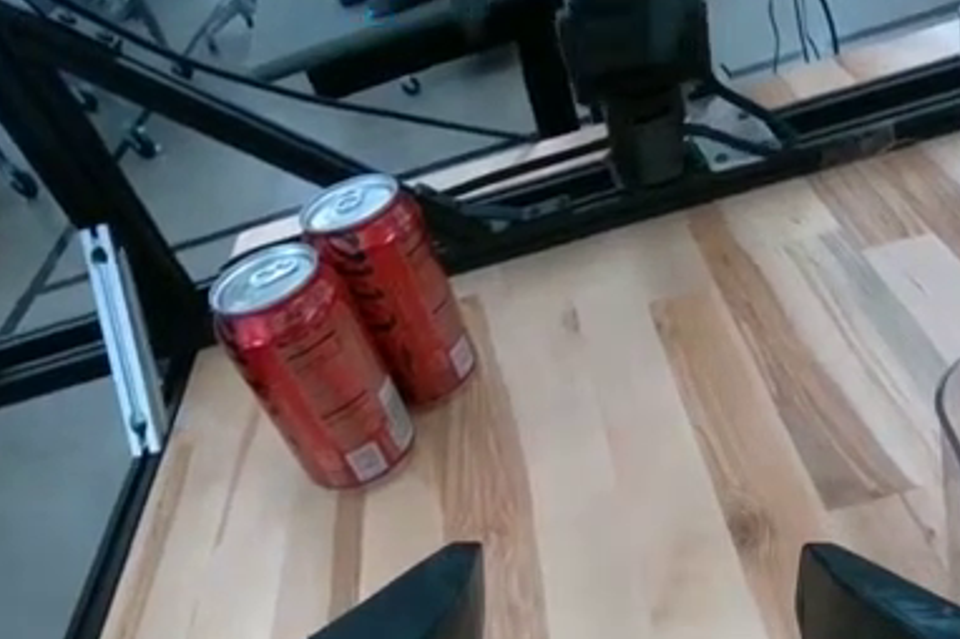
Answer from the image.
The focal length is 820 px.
In camera coordinates, the round aluminium lid seen at (275, 270) has a depth of 38.9 cm.
The estimate for the length of the cylindrical red can seen at (290, 333) is 12.9 cm.
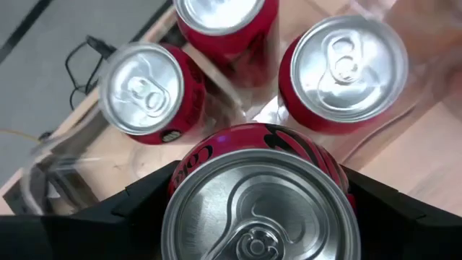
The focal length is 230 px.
In camera coordinates, the cylindrical red can seen at (156, 100) has a depth of 13.4 cm.
